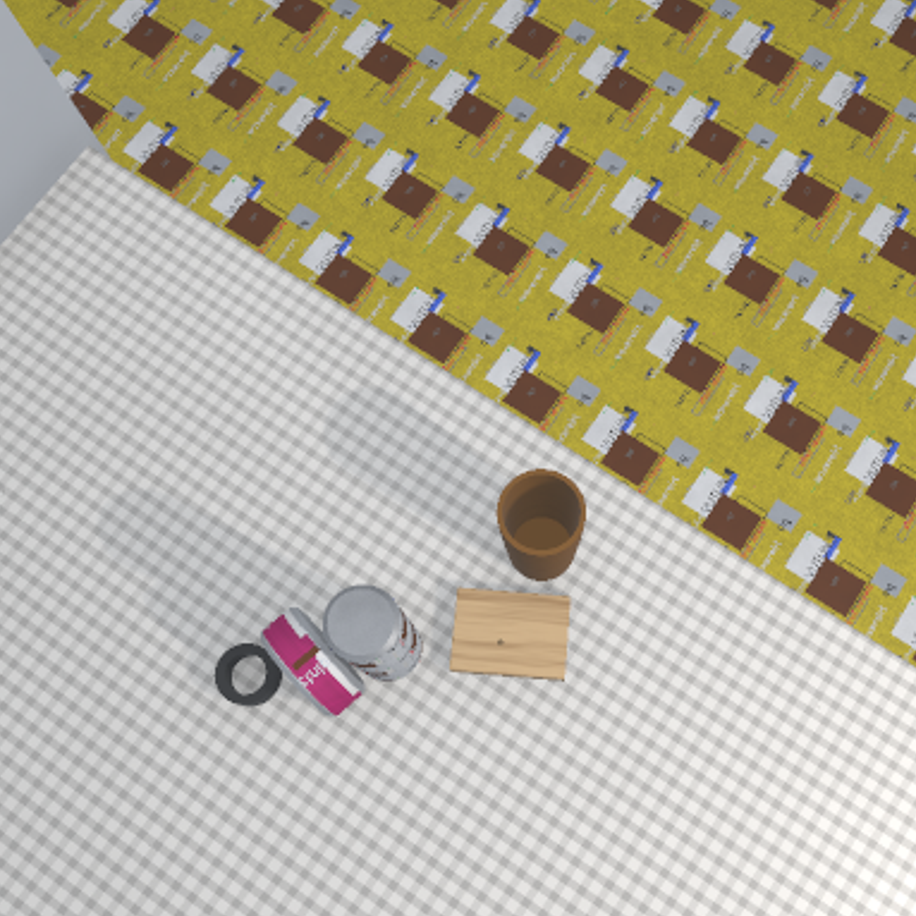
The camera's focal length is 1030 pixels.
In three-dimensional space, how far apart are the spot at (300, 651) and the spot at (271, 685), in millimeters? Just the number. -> 77
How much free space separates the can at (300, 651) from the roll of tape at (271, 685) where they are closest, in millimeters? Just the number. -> 6
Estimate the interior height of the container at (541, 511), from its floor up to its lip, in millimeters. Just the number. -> 104
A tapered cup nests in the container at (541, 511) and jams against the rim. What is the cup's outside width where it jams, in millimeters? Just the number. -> 56
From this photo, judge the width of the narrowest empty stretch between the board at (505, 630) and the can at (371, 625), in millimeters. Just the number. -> 24
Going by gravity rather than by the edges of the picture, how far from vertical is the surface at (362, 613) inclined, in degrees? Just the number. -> 90
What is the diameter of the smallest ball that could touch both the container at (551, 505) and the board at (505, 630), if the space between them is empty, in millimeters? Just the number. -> 12
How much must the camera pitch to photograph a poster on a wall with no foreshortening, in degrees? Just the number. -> 71
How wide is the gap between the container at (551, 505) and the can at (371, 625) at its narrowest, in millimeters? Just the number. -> 88
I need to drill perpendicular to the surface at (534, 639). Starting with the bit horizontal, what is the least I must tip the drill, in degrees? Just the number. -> 90
